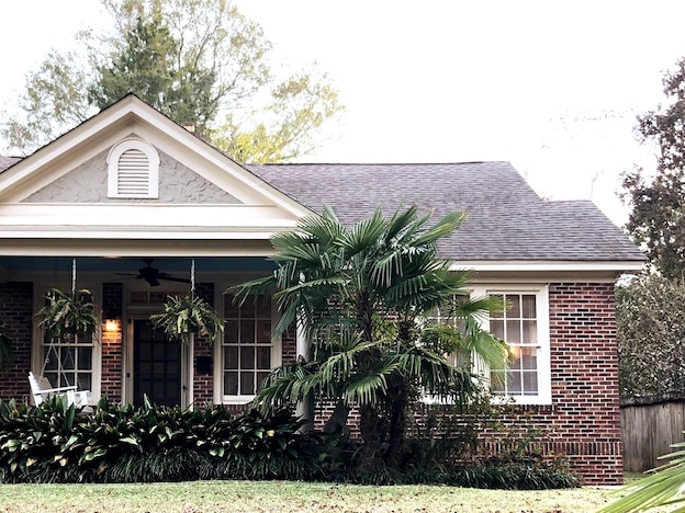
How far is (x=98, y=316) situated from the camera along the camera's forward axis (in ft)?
49.1

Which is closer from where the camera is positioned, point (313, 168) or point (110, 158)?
point (110, 158)

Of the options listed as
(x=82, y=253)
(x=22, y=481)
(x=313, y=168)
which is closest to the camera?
(x=22, y=481)

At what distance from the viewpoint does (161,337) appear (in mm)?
15519

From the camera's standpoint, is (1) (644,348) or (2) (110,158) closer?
(2) (110,158)

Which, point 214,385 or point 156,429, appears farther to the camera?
point 214,385

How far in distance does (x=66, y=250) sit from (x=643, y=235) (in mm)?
19182

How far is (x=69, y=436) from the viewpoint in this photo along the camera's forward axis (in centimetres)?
1158

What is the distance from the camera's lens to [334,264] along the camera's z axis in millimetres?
12156

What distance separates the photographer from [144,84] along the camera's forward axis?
31.1 metres

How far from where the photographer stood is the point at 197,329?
13588 millimetres

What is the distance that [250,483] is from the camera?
1076cm

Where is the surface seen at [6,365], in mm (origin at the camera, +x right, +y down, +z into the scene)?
(-5311, 1710, 14229)

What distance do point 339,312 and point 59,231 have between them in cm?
422

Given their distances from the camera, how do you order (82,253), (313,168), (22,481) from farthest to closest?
(313,168)
(82,253)
(22,481)

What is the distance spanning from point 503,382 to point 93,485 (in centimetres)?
663

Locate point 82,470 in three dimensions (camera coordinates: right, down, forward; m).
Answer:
(-3.30, 2.72, 11.41)

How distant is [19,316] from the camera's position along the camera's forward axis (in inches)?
585

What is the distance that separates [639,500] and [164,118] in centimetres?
1116

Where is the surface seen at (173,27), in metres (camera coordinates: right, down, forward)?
(-5.93, -7.96, 33.08)

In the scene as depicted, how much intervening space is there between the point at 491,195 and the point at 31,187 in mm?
8202

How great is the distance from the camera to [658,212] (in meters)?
27.0

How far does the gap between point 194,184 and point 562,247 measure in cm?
582
